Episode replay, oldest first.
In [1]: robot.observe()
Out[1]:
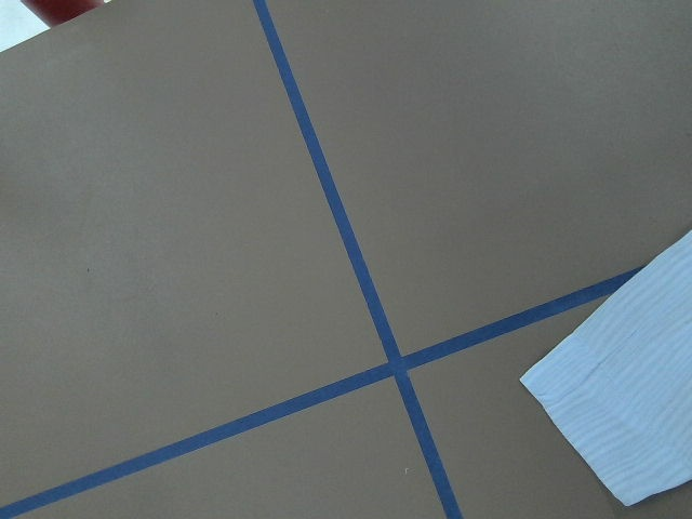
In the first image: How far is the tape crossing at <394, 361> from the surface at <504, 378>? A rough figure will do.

The direct distance between the tape crossing at <394, 361> and the surface at <504, 378> works out to 3 in.

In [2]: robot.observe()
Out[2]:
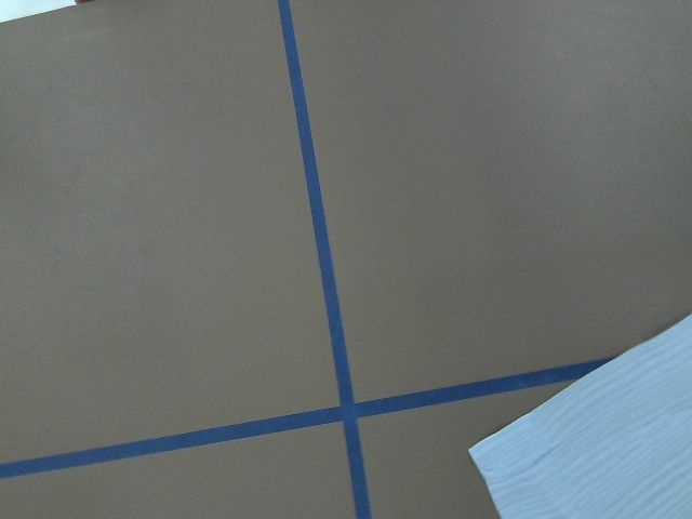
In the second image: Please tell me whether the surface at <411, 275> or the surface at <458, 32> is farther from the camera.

Comparing the surface at <411, 275> with the surface at <458, 32>, the object at greater depth is the surface at <458, 32>.

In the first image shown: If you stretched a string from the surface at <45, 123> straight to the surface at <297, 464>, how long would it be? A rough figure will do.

In the real scene, the surface at <45, 123> and the surface at <297, 464> are separated by 14 in, point to point.

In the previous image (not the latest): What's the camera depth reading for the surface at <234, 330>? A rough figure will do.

Looking through the camera, the surface at <234, 330> is about 15 in away.

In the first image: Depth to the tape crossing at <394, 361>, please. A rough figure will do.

Looking through the camera, the tape crossing at <394, 361> is about 14 in away.

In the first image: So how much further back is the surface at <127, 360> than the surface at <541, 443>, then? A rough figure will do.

The surface at <127, 360> sits deeper in the scene than the surface at <541, 443>, by 2 in.

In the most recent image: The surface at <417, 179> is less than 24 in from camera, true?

yes

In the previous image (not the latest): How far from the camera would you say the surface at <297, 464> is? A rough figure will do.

The estimated depth of the surface at <297, 464> from the camera is 14 in.

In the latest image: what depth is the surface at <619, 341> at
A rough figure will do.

In camera coordinates, the surface at <619, 341> has a depth of 11 in.

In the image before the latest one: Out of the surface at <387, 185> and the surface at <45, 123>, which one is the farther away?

Of the surface at <387, 185> and the surface at <45, 123>, the one with the larger depth is the surface at <45, 123>.

